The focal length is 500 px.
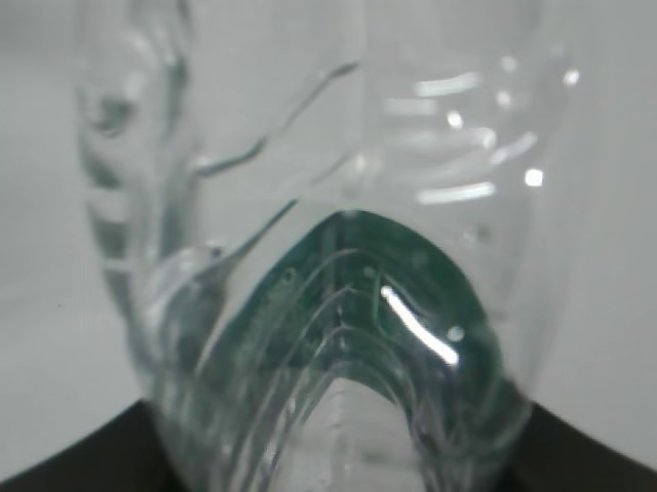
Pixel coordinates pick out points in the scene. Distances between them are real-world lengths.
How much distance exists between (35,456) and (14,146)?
143 mm

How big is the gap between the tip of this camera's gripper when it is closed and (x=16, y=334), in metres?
0.157

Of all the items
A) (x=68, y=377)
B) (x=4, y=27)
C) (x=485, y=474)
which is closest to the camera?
(x=485, y=474)

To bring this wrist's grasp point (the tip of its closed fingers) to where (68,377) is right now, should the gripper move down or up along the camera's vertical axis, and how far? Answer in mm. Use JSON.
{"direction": "down", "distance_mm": 47}

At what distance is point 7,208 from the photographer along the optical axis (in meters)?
0.194

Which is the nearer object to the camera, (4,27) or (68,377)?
(4,27)

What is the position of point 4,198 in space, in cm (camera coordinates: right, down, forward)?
(-12.3, -1.1, 19.2)

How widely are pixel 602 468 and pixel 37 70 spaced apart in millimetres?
216

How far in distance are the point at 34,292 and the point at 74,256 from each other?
0.079ft

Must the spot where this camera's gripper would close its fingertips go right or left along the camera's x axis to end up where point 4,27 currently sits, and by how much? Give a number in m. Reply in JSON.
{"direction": "left", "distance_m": 0.113}

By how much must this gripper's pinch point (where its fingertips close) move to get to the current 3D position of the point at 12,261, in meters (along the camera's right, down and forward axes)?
(-0.124, -0.012, 0.080)

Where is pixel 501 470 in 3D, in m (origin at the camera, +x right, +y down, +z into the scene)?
(0.022, 0.031, 0.064)

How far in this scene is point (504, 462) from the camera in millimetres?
66

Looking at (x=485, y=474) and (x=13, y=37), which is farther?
(x=13, y=37)

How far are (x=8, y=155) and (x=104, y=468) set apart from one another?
0.165m

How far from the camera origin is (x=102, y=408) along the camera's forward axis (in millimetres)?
272

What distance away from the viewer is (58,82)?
0.669 ft

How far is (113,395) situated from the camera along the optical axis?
279 millimetres

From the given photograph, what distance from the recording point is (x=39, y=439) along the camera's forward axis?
0.232m

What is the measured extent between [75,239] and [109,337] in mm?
64

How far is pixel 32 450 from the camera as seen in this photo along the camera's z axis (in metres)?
0.229

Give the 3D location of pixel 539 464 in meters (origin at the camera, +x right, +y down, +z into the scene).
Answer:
(0.026, 0.029, 0.063)

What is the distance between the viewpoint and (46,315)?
8.79 inches

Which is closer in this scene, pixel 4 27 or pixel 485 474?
pixel 485 474

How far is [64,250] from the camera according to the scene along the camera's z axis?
0.225m

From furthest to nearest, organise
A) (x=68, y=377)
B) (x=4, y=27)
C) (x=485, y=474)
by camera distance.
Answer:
(x=68, y=377) → (x=4, y=27) → (x=485, y=474)
